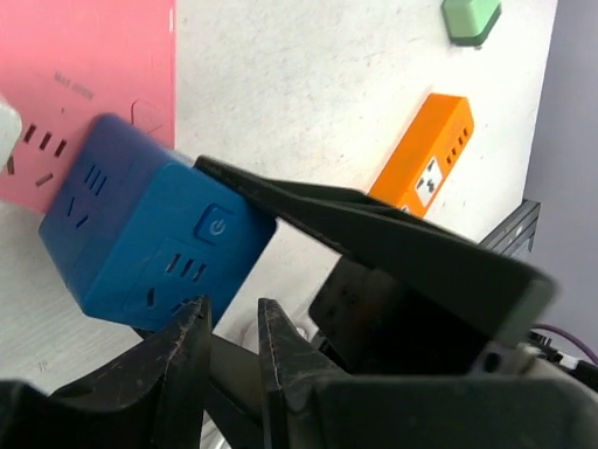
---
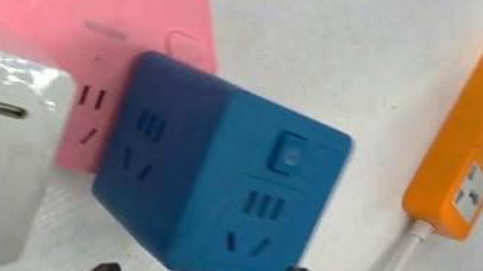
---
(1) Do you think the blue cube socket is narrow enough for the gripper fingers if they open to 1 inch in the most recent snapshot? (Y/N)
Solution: N.
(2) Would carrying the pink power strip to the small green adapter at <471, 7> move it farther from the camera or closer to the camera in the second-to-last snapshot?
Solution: Farther.
